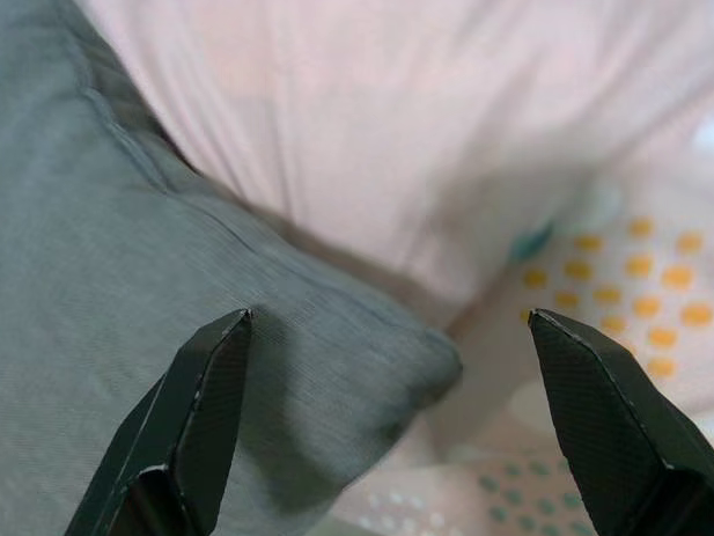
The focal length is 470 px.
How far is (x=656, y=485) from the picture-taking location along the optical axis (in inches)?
2.76

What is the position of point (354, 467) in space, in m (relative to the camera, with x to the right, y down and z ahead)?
(-0.001, 0.054, 0.127)

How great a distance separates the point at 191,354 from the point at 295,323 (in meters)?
0.04

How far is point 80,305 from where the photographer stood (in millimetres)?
151

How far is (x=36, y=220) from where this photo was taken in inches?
6.58

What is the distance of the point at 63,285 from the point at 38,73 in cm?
12.7

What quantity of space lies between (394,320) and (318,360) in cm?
2.3

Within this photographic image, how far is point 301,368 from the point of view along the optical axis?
4.94 inches

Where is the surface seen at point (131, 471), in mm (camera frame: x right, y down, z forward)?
(-33, 29, 67)

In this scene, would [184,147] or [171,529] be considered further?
[184,147]

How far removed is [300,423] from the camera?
0.408 ft

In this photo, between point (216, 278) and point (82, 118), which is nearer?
point (216, 278)

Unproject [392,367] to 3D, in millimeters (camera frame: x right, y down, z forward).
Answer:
(9, 25, 119)

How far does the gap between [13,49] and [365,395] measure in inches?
10.02

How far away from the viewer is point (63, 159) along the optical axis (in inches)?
7.06

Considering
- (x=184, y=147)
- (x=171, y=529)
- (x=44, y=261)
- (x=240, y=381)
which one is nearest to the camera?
(x=171, y=529)

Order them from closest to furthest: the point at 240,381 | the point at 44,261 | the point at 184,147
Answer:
the point at 240,381
the point at 44,261
the point at 184,147

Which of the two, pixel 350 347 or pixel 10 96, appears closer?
pixel 350 347

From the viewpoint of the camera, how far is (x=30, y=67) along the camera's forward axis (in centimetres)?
22.4

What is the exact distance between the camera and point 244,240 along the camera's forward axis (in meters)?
0.13

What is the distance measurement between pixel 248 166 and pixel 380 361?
0.12 meters

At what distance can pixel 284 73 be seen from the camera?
0.625 feet

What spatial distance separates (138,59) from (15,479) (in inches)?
7.48
